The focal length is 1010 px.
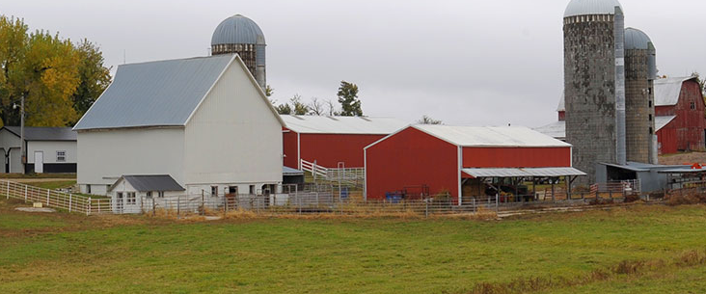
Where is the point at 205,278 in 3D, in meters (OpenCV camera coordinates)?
(-3.92, 3.50, 27.13)

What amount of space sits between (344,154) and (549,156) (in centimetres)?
1632

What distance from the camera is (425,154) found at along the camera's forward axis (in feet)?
177

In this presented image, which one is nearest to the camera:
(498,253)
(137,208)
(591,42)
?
(498,253)

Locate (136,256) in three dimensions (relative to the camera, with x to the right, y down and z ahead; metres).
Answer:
(-6.94, 3.53, 32.69)

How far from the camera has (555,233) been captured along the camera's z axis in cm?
3888

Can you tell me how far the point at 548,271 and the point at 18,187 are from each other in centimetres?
3627

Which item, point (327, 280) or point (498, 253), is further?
point (498, 253)

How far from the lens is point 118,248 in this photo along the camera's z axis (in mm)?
34955

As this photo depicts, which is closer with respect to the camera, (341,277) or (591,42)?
(341,277)

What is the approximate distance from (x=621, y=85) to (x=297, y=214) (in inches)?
1088

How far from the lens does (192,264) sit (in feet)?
99.3

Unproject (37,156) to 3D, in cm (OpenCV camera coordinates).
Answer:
(-2136, 65, 6927)

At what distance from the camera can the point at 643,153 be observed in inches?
2744

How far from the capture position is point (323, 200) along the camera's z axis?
5304 cm

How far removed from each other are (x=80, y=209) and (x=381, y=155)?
16656 mm

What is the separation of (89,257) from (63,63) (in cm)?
4919

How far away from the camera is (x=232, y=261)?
30844 millimetres

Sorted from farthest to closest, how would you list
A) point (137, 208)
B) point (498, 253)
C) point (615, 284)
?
point (137, 208) > point (498, 253) > point (615, 284)

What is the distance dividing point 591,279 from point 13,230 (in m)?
23.3

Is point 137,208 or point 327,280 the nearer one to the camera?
point 327,280

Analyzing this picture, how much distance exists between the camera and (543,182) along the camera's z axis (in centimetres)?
5889

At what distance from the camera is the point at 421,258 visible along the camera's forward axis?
101 ft
